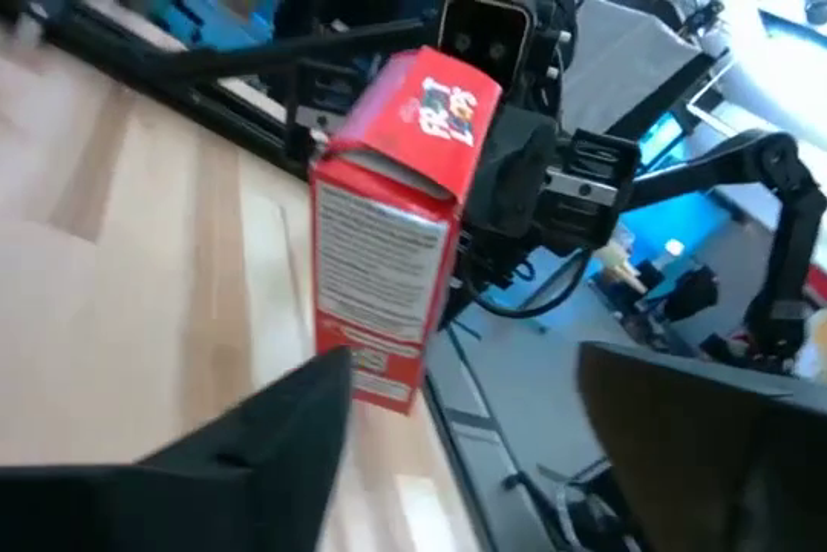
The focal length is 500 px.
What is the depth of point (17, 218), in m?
0.236
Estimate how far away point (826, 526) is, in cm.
4.7
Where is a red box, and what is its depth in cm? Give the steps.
Pixel: (394, 167)
Edge pixels: (313, 202), (457, 241)
Apparent size = √((457 - 313)² + (241 - 202)²) = 149 px
Physical size ≈ 4.1 cm
Distance = focal length × physical size / apparent size = 500 × 4.1 / 149 = 13.8 cm
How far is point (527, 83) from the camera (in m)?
0.277
